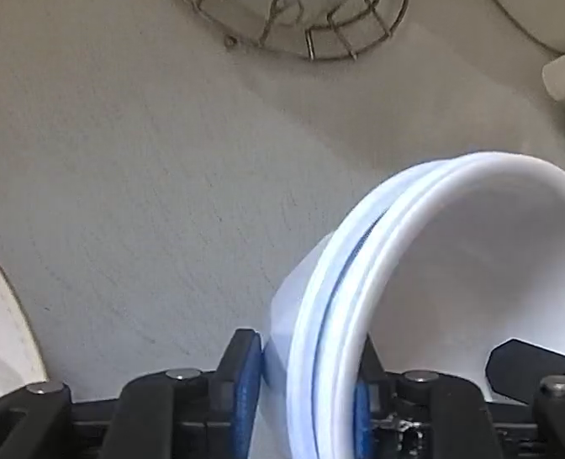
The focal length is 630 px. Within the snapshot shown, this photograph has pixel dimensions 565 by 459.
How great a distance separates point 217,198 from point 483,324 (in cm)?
12.2

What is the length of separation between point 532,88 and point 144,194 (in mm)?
273

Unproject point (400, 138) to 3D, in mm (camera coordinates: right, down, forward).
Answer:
(61, -47, 323)

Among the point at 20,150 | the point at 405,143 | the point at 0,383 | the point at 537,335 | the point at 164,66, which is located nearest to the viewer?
the point at 0,383

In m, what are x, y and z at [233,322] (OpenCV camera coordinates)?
(-0.020, 0.038, 0.257)

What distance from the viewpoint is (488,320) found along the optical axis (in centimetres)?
19.9

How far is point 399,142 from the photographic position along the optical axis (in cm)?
32.1

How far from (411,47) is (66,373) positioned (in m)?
0.25

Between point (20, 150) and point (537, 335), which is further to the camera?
point (20, 150)

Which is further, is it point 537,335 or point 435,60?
point 435,60

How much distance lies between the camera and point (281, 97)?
29.2cm

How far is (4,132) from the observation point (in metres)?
0.23

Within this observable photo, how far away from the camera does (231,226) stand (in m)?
0.27

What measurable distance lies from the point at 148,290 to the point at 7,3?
0.13 meters

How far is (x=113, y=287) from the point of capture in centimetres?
23.6

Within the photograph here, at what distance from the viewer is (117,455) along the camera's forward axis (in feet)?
0.26

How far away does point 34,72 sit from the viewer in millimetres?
237

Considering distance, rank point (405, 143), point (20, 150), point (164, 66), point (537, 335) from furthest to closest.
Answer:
1. point (405, 143)
2. point (164, 66)
3. point (20, 150)
4. point (537, 335)

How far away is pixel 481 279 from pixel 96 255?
0.14 meters

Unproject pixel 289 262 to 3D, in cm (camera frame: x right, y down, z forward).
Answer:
(0.3, 1.4, 27.6)

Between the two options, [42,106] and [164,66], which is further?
[164,66]

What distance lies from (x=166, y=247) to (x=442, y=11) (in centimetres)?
23.0

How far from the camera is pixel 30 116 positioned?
23.3 cm
